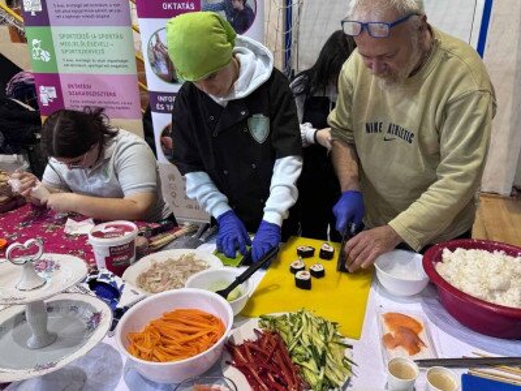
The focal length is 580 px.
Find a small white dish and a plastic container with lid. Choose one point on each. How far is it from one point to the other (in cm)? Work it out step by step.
Small white dish: at (163, 257), depth ≈ 151.9 cm
Plastic container with lid: at (113, 245), depth ≈ 144.2 cm
Offset across the image ≈ 11.2 cm
Depth offset = 151.9 - 144.2 = 7.7 cm
Straight-line distance = √(offset across the image² + depth offset²) = √(11.2² + 7.7²) = 13.6 cm
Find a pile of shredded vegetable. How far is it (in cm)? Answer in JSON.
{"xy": [176, 335], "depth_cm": 118.6}
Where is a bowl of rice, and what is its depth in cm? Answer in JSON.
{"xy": [496, 286], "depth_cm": 128.7}
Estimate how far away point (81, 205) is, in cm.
187.2
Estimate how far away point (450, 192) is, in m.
1.497
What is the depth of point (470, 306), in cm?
126.0
